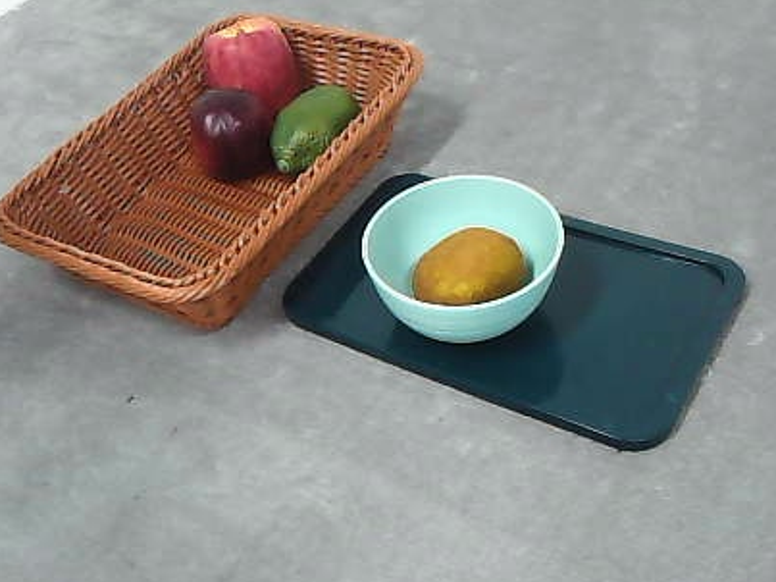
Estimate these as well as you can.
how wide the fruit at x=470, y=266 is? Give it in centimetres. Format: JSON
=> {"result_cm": 6.8}
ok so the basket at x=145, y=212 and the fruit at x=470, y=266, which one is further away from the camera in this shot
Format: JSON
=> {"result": "basket"}
